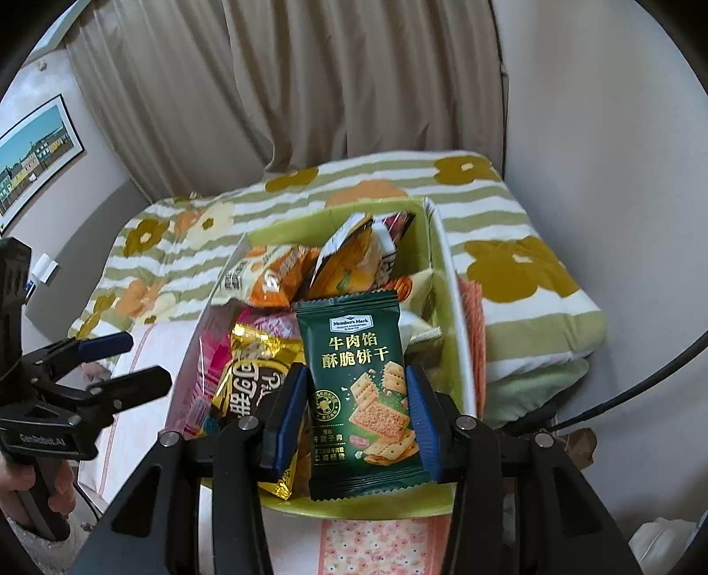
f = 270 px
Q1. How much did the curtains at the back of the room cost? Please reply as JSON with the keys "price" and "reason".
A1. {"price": null, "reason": "I can't tell what the curtains cost from the photo."}

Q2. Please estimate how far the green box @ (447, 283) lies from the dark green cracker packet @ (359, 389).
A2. About 13.1 centimeters, straight-line.

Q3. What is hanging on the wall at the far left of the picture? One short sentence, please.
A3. It is a framed picture of a row of buildings under a blue-green sky.

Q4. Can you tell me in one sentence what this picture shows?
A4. A gripper with blue-padded fingers is holding a snack packet over an open bin of other packaged snacks, with a bed and closed curtains behind it.

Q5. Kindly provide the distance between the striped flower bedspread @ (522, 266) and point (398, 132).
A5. About 95.3 centimeters apart.

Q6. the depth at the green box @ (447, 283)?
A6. Estimated at 20.8 centimeters.

